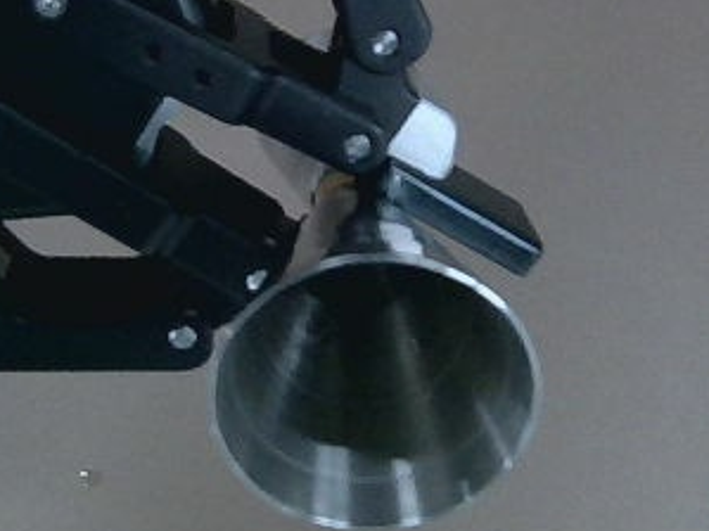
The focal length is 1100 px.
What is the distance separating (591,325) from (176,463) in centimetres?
18.6

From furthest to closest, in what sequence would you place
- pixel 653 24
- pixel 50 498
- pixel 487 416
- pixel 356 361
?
pixel 50 498 → pixel 653 24 → pixel 356 361 → pixel 487 416

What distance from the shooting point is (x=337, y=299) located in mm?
206

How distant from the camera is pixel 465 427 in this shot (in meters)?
0.174

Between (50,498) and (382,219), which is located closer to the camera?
(382,219)

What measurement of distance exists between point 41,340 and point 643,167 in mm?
309

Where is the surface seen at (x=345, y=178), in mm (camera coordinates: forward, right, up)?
(200, -2, 16)

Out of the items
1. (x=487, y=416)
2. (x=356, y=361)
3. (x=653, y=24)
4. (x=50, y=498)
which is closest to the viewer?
(x=487, y=416)

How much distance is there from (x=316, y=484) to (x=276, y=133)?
0.195 ft

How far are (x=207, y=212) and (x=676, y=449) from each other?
32.8cm

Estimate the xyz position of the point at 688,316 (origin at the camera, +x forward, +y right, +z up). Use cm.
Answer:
(46.0, 13.6, -2.1)

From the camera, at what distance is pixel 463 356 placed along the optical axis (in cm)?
18.0

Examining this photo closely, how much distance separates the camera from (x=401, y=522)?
168 millimetres

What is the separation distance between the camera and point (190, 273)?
0.200m

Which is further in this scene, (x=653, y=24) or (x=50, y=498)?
(x=50, y=498)

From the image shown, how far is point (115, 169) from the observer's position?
0.607 ft

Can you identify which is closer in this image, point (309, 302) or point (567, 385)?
point (309, 302)

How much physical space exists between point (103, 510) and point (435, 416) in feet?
1.099

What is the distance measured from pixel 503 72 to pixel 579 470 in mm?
169

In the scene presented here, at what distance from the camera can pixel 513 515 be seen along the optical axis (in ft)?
1.556

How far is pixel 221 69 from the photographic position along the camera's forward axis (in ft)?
0.582

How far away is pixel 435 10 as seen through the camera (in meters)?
0.446

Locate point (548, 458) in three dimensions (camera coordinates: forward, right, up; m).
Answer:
(0.470, 0.081, -0.081)
